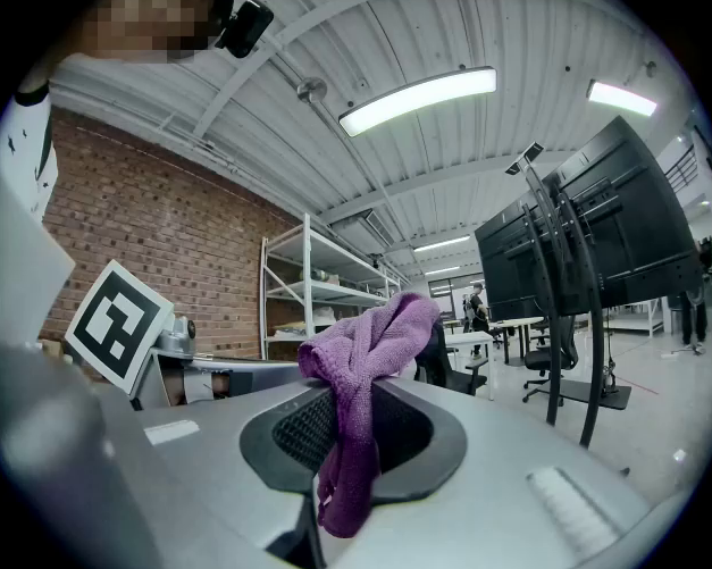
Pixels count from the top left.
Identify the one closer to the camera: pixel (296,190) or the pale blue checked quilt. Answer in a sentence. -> I can't spot any pale blue checked quilt.
